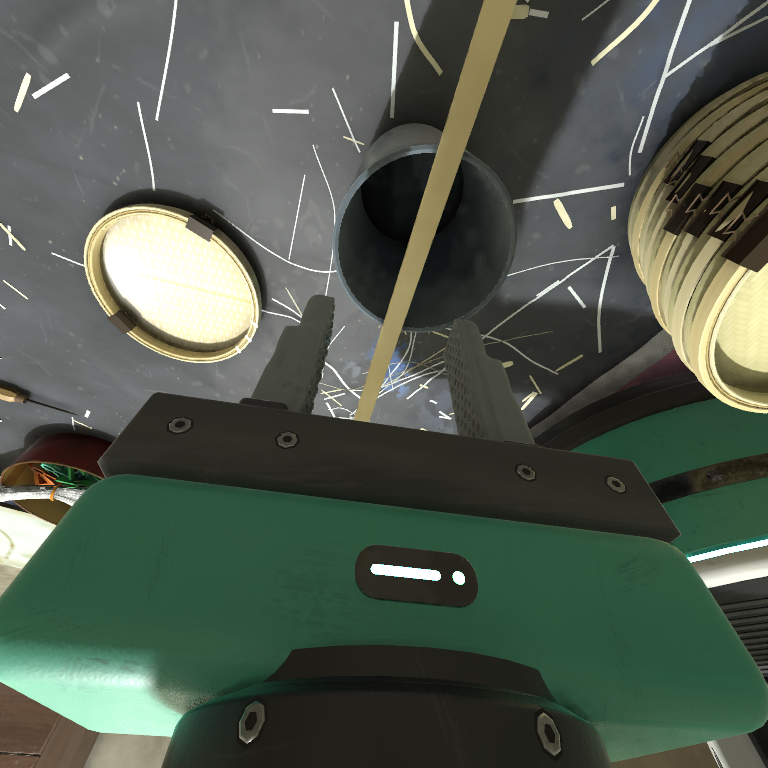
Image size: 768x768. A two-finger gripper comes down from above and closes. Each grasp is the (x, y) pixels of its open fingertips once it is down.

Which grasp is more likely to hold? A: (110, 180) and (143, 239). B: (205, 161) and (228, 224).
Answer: A

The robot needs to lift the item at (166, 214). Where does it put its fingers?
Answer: [[96, 210], [124, 235]]

